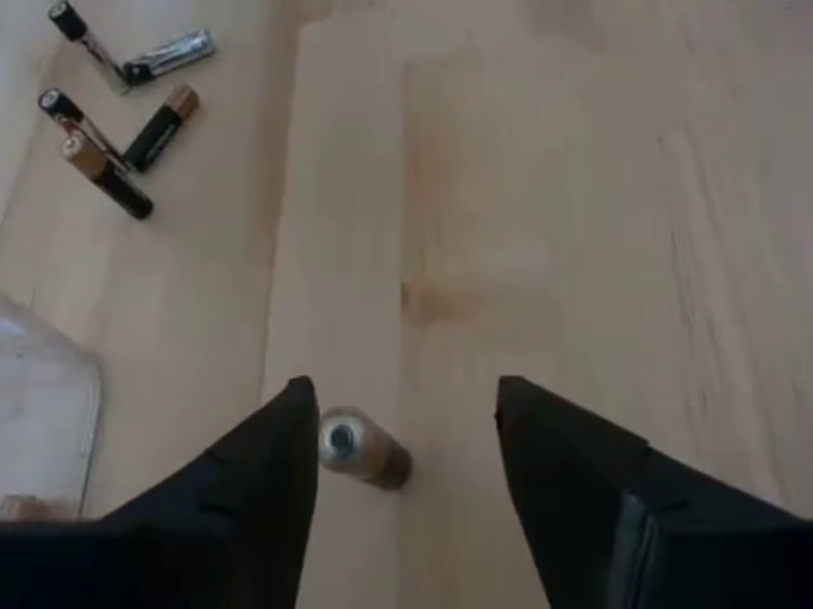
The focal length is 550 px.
in-hand camera vertical offset from the tool axis to the dark copper-ended battery at x=359, y=449: down by 0.011 metres
the dark copper-ended battery at x=359, y=449 sideways correction: left by 0.008 metres
